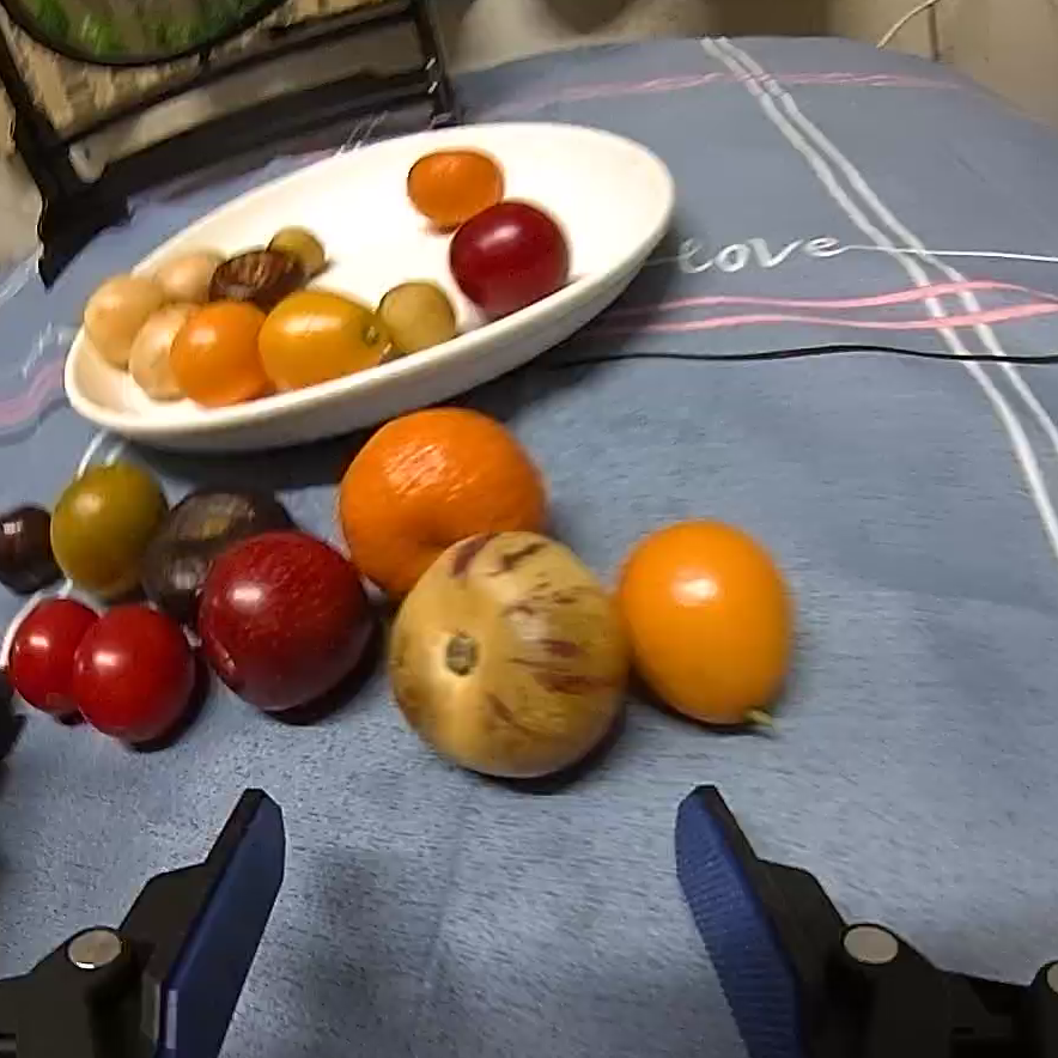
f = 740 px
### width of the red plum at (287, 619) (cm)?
I'd say 3.8 centimeters.

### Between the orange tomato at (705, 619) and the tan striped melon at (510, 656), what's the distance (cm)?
It comes to 3.5 centimeters.

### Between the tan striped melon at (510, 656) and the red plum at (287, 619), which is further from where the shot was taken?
My answer is the red plum.

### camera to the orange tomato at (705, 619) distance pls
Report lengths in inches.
I'd say 4.9 inches.

